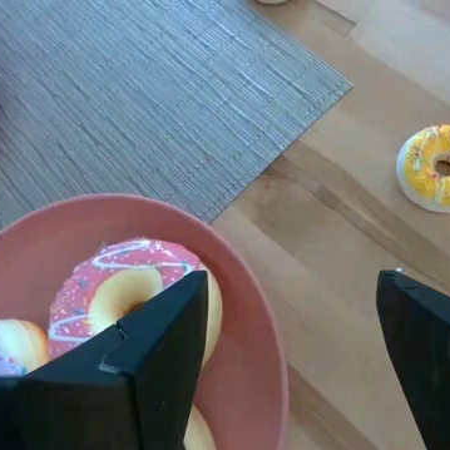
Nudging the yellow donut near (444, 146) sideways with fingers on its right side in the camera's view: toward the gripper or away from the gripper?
toward the gripper
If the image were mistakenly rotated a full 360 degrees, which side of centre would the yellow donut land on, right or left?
right
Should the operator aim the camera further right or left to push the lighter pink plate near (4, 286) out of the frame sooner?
right
